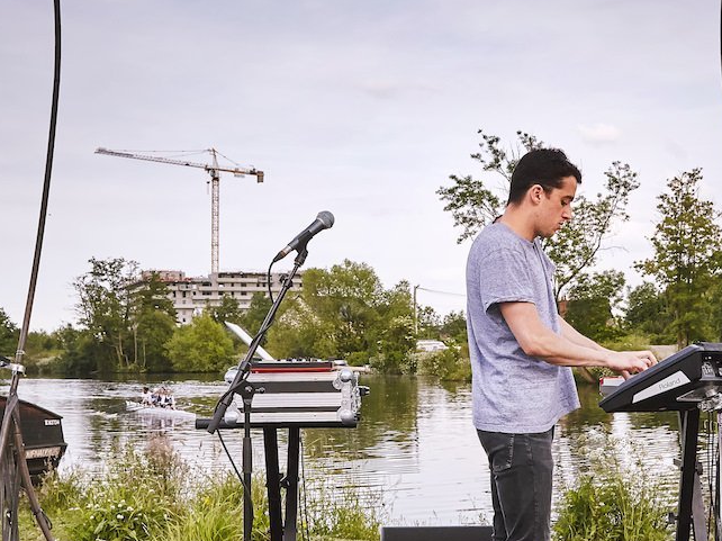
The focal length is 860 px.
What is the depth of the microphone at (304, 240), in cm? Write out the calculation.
Edges: (274, 263), (328, 211)
Actual span across the view ≈ 21.3 cm
Span in pixels = √((328 − 274)² + (263 − 211)²) = 75 px
Depth = focal length × actual span ÷ span in pixels = 860 × 21.3 ÷ 75 = 244.2 cm
